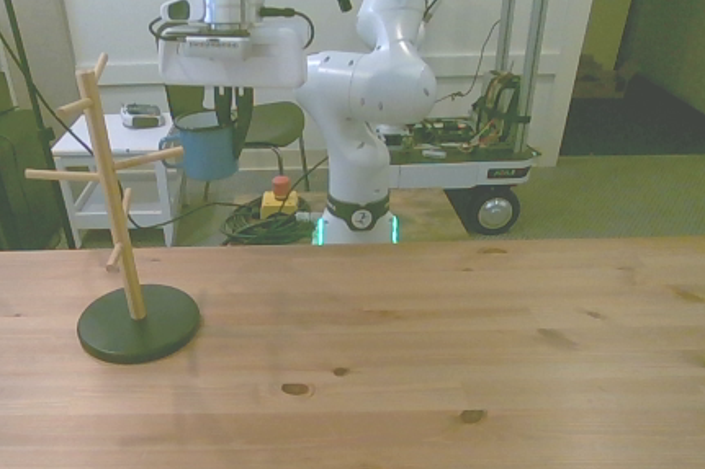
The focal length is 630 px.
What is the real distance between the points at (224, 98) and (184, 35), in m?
0.10
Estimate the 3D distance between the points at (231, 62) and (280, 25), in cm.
8.0
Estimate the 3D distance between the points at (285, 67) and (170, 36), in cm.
15.7
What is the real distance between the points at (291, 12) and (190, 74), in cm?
15.6
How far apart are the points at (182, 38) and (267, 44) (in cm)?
11.5
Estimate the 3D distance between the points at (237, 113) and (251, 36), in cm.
10.1
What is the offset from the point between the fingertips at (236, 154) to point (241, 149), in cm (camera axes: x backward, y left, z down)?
1.2, -0.7, -0.4
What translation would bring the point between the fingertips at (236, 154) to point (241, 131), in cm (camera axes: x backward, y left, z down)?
2.8, -0.8, -2.5
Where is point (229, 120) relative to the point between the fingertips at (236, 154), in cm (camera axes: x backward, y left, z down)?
3.1, 0.8, -4.0
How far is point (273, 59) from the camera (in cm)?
80.8
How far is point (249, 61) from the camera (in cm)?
81.7
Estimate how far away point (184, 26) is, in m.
0.81
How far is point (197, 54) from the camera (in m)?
0.83
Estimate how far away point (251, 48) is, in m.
0.81
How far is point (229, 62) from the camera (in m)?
0.82
